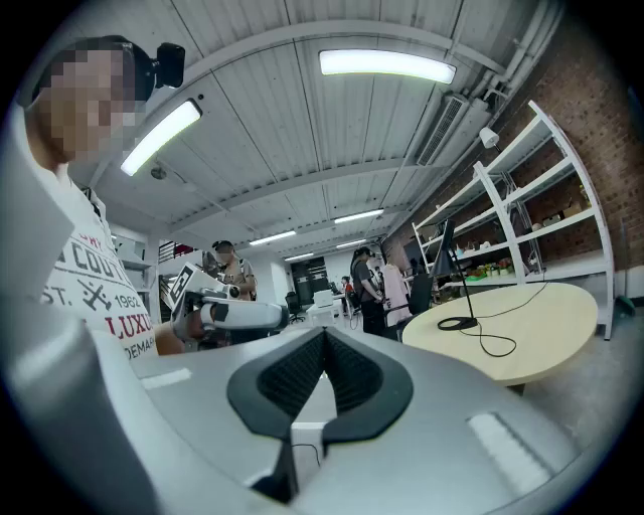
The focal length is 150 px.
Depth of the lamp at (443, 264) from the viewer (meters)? About 0.624 m.
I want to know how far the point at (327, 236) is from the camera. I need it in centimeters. Its depth is about 519.8 cm.
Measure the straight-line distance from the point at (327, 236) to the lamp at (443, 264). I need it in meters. About 4.647 m apart.
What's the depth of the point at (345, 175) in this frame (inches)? 88.9 in, roughly.
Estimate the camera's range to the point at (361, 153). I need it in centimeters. Estimated at 207.5 cm.
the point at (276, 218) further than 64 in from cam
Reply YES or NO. YES.
